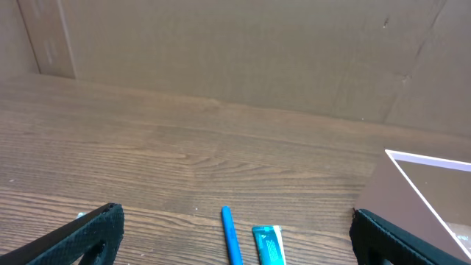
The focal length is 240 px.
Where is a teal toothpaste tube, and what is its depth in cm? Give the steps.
Pixel: (267, 234)
Edge pixels: (256, 247), (282, 244)
Size in pixels = sqrt((282 - 256)^2 + (247 - 244)^2) = 26 px
Actual size ≈ 2.9 cm
Distance from the camera = focal length * actual size / size in pixels = 240 * 2.9 / 26 = 26.8 cm
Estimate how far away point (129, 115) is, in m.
0.485
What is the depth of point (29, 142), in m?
0.372
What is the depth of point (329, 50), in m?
0.538
